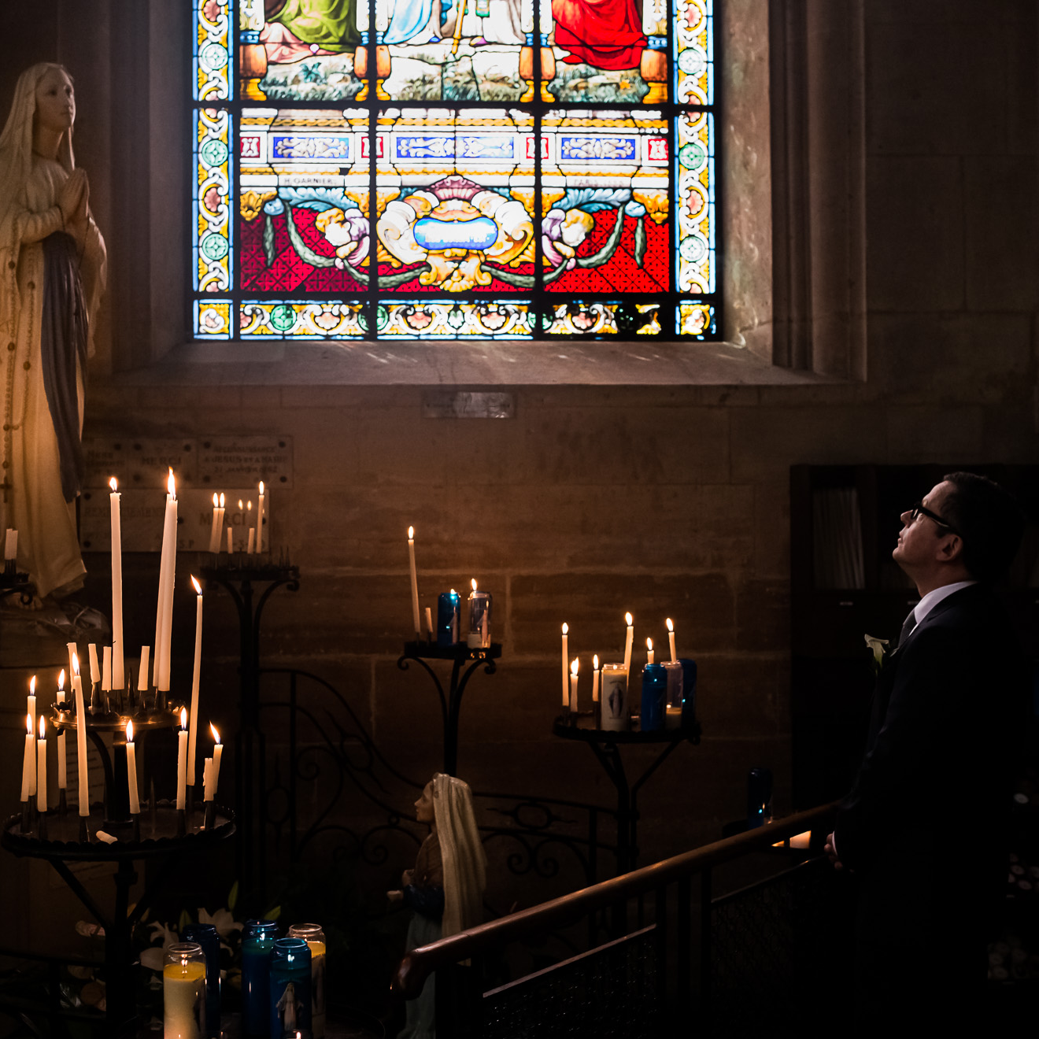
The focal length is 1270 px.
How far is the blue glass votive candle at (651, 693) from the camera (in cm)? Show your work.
Opposite edges: (655, 662), (652, 731)
Physical size ≈ 20.4 cm
Size in pixels = √((655 - 652)² + (731 - 662)²) = 69 px
Distance from the camera = focal length × physical size / size in pixels = 1270 × 20.4 / 69 = 375.5 cm
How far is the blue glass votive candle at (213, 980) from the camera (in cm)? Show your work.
Opposite edges: (187, 924), (217, 1038)
Physical size ≈ 23.3 cm
Size in pixels = √((217 - 187)² + (1038 - 924)²) = 118 px
Distance from the camera = focal length × physical size / size in pixels = 1270 × 23.3 / 118 = 250.8 cm
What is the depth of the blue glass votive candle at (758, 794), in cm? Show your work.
Opposite edges: (760, 767), (759, 827)
Physical size ≈ 16.8 cm
Size in pixels = √((760 - 759)² + (827 - 767)²) = 60 px
Distance from the camera = focal length × physical size / size in pixels = 1270 × 16.8 / 60 = 355.6 cm
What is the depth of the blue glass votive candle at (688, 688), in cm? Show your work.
Opposite edges: (687, 658), (690, 724)
Physical size ≈ 20.3 cm
Size in pixels = √((690 - 687)² + (724 - 658)²) = 66 px
Distance from the camera = focal length × physical size / size in pixels = 1270 × 20.3 / 66 = 390.6 cm
